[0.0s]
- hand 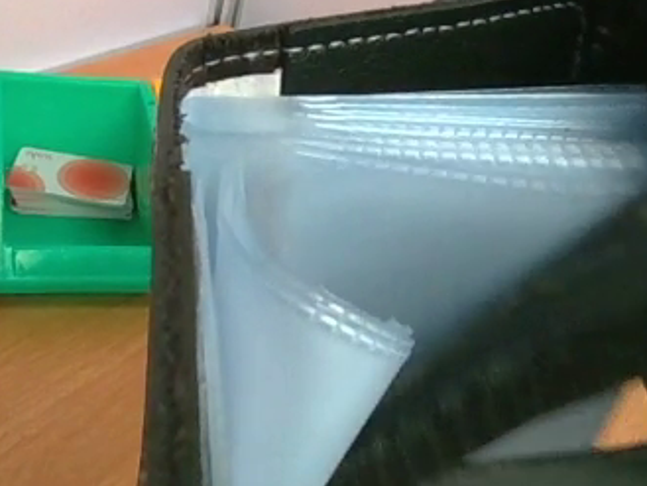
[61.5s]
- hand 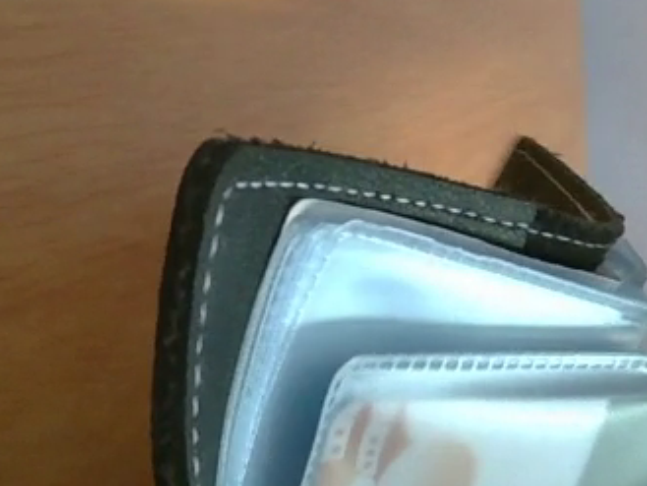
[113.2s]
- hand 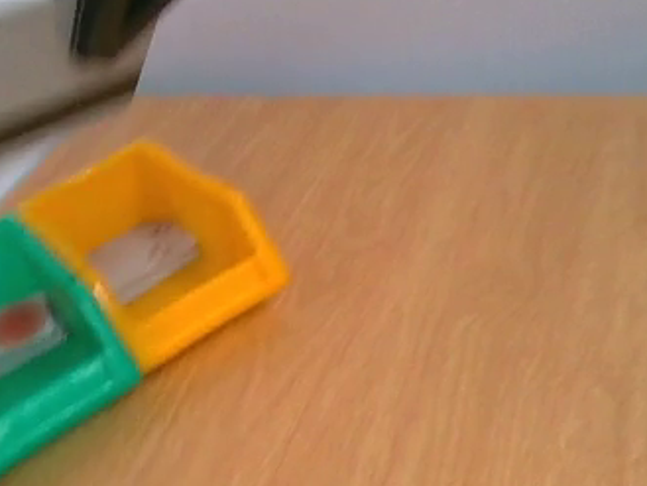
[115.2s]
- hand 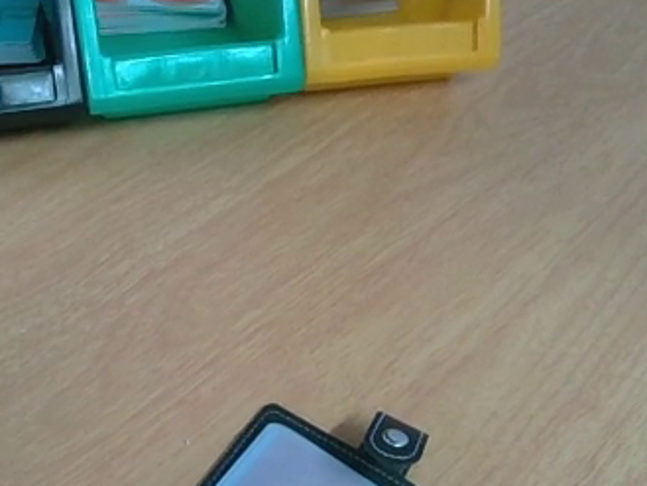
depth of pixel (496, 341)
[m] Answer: 0.368 meters
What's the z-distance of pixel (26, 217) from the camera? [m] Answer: 0.379 meters
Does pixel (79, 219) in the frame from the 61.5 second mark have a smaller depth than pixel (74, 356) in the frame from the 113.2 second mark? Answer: Yes
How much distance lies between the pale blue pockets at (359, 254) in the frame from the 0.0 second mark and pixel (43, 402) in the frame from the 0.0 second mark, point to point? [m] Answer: 0.372 meters
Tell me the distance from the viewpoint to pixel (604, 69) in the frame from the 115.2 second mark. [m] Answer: 0.544 meters
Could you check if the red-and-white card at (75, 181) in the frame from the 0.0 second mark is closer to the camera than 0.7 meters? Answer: Yes
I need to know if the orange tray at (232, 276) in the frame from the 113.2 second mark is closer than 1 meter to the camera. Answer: Yes
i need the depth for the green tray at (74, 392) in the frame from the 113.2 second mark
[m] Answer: 0.456 meters
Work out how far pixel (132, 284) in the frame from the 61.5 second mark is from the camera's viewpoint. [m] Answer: 0.140 meters
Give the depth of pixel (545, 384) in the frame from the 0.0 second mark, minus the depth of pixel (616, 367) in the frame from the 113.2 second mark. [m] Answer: -0.372 meters
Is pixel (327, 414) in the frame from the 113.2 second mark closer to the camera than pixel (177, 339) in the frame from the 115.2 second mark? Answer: No
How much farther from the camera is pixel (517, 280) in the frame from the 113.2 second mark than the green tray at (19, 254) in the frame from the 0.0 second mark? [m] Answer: 0.082 meters
